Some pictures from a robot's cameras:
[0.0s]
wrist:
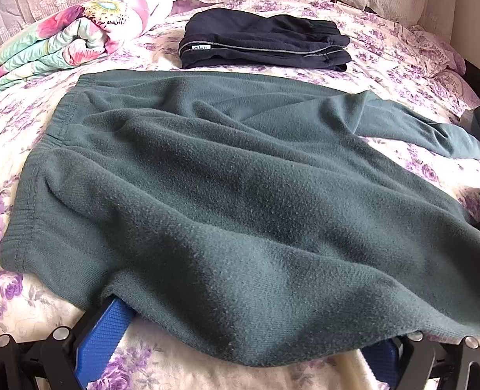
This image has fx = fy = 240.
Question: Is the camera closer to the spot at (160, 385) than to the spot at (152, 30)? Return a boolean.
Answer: true

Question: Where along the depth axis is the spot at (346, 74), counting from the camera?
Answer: 310 millimetres

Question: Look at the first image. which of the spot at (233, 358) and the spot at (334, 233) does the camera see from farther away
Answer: the spot at (334, 233)

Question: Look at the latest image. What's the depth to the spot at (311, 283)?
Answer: 83 millimetres

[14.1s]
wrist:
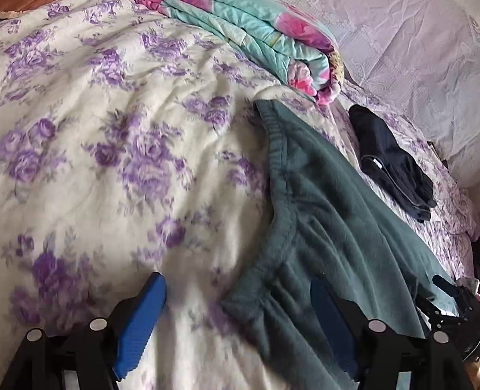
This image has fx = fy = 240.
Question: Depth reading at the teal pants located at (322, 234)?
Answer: 153 millimetres

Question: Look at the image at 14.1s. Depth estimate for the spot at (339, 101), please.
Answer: 545 millimetres

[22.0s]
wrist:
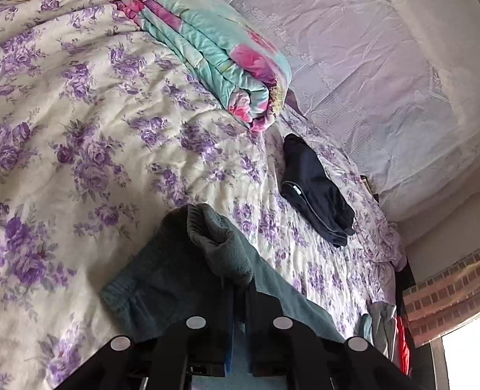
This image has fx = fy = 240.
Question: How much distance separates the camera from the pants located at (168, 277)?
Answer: 159 millimetres

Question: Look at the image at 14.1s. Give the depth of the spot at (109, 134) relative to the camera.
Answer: 127 millimetres

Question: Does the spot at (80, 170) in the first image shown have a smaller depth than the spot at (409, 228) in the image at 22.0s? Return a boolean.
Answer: true

